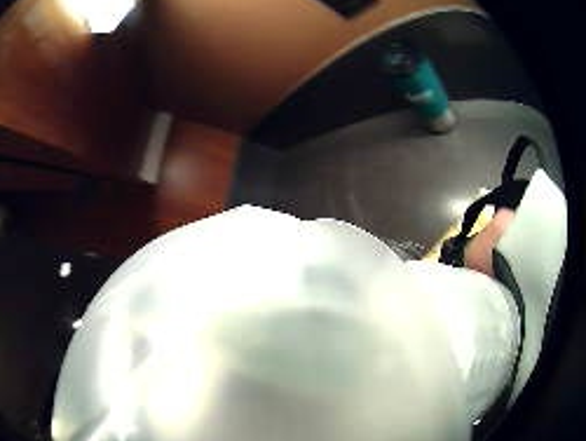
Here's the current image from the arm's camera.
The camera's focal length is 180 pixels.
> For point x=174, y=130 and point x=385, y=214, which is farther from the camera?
point x=174, y=130
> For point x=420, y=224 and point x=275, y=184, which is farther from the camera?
point x=275, y=184
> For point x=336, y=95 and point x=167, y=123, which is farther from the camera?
point x=167, y=123
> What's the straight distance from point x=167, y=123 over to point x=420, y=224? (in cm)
86.7
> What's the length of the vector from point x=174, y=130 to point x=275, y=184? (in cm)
50.6
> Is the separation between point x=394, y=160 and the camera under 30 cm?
No.
